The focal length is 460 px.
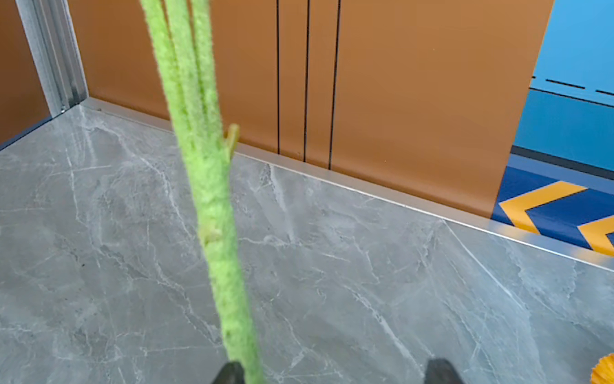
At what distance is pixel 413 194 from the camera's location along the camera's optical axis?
0.567 m

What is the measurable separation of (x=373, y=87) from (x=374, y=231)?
147 mm

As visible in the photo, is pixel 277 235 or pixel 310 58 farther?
pixel 310 58

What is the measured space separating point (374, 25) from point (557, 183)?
25.1 centimetres

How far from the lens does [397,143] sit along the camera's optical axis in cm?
53.5

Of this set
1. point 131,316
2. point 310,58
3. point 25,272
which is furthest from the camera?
point 310,58

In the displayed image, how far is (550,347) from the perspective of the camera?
401mm

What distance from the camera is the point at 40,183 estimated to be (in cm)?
54.0

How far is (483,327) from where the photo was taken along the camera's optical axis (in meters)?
0.413

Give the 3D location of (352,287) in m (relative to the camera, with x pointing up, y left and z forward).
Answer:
(-0.079, -0.043, 0.442)

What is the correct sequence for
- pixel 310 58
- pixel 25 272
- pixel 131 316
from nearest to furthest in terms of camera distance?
pixel 131 316
pixel 25 272
pixel 310 58

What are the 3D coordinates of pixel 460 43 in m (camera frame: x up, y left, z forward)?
(0.139, -0.153, 0.438)

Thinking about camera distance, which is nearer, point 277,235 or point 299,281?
point 299,281

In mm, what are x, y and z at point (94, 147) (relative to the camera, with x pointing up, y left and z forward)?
(56, 260, 588)

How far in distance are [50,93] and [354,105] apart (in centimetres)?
45.4

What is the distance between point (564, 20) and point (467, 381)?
29.9 cm

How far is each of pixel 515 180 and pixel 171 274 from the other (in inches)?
14.38

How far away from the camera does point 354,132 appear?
552 mm

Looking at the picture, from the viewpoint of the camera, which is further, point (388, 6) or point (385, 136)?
point (385, 136)

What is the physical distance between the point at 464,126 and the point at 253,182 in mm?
245

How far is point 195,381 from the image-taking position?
1.251ft

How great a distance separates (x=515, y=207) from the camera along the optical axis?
20.36 inches

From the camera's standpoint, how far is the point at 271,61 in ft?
1.779
